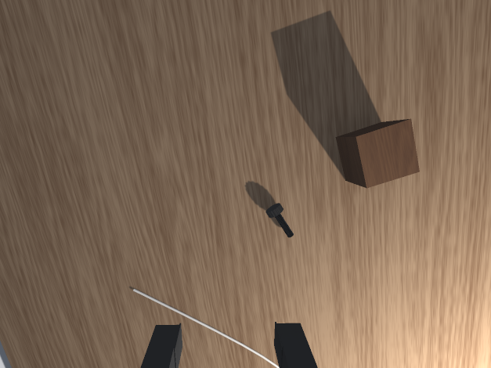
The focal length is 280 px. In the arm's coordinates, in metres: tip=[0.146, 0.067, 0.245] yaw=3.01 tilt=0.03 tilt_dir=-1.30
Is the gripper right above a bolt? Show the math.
Bolt: at (281, 221)
Where the gripper would land: (228, 212)
Offset right in the image: about 0.061 m
Offset up in the image: about -0.009 m
Image right, in the arm's axes = (cos(yaw), sin(yaw)) = (cos(3.01), sin(3.01)) = (-0.991, 0.131)
Image up, in the arm's axes = (-sin(yaw), cos(yaw)) = (-0.131, -0.991)
Move = offset right * image right + offset up * image up = 0.061 * (-0.991, 0.131) + (-0.009) * (-0.131, -0.991) = (-0.059, 0.017) m
Goal = tip + move = (0.146, 0.067) + (-0.059, 0.017) = (0.087, 0.084) m
Length of the move = sqrt((-0.059)^2 + 0.017^2) = 0.061 m
Lined up (within 0.02 m)? 0.061 >= 0.02, so no
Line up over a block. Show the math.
Block: at (378, 153)
Where the gripper would land: (228, 212)
Offset right in the image: about 0.142 m
Offset up in the image: about 0.068 m
Image right, in the arm's axes = (cos(yaw), sin(yaw)) = (cos(3.01), sin(3.01)) = (-0.991, 0.131)
Image up, in the arm's axes = (-sin(yaw), cos(yaw)) = (-0.131, -0.991)
Move = offset right * image right + offset up * image up = 0.142 * (-0.991, 0.131) + 0.068 * (-0.131, -0.991) = (-0.150, -0.049) m
Goal = tip + move = (0.146, 0.067) + (-0.150, -0.049) = (-0.004, 0.018) m
Length of the move = sqrt((-0.150)^2 + (-0.049)^2) = 0.158 m
Already lined up (within 0.02 m)? 0.158 >= 0.02, so no
